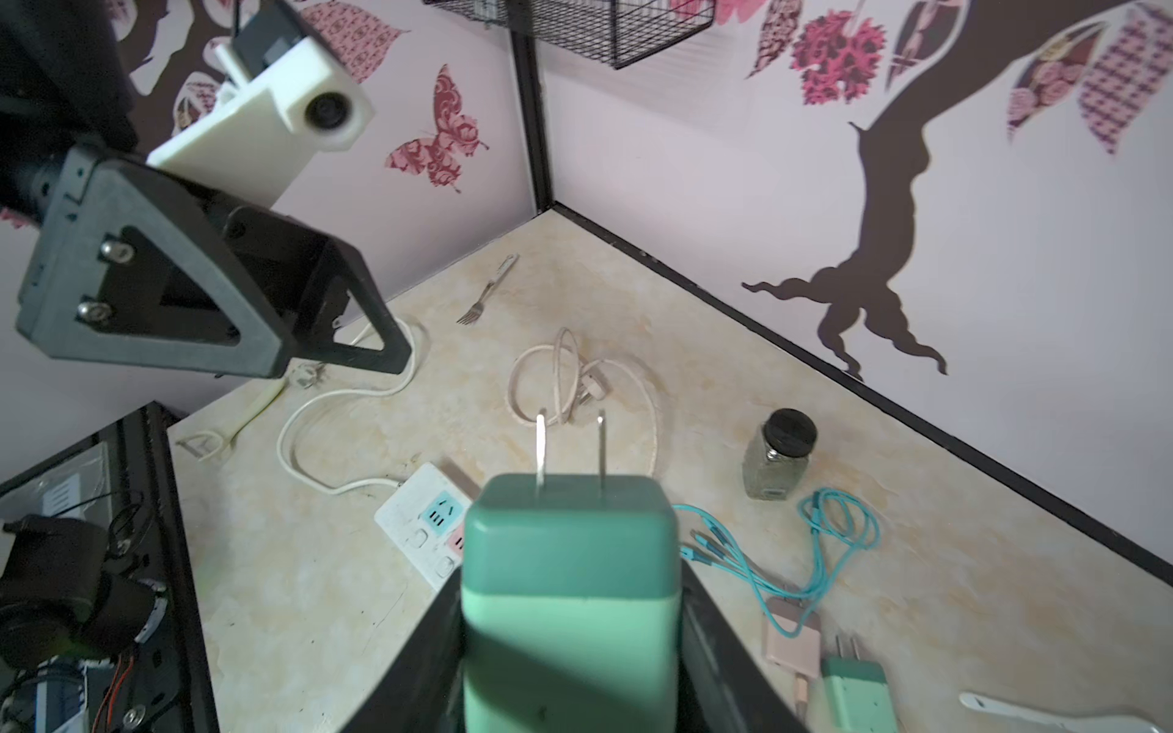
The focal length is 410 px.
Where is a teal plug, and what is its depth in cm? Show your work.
Location: (853, 680)
Edge pixels: (826, 695), (887, 680)
Apparent size = √((887 - 826)² + (695 - 680)²) = 63 px
Physical size ≈ 4.7 cm
Depth = focal length × physical size / apparent size = 410 × 4.7 / 63 = 30.6 cm
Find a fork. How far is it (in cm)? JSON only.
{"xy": [470, 316], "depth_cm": 65.9}
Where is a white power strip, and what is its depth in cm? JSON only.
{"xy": [421, 515], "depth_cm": 43.4}
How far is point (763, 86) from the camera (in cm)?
46.8
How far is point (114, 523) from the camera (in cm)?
46.5
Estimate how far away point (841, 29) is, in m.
0.392
